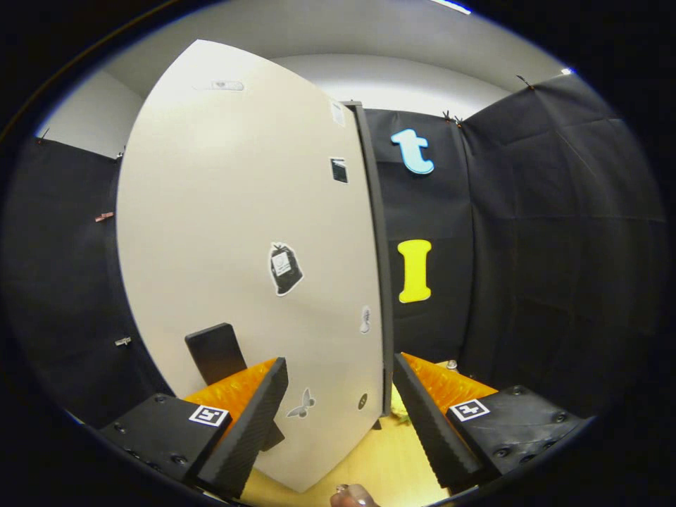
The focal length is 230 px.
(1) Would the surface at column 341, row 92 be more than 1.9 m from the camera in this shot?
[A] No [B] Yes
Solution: [A]
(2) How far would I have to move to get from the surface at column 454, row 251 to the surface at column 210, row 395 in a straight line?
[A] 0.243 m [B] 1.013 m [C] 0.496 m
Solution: [B]
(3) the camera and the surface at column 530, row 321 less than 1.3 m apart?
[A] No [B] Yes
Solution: [B]
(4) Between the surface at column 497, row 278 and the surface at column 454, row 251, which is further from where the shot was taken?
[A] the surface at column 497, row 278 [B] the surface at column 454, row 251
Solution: [B]
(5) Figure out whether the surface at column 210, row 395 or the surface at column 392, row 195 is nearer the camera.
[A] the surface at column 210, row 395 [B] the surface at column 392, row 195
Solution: [A]
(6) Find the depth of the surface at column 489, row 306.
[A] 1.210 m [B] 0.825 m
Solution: [B]
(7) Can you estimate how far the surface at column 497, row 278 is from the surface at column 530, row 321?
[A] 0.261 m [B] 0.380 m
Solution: [A]
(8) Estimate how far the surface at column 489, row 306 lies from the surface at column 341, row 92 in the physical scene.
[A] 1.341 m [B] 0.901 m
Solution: [A]
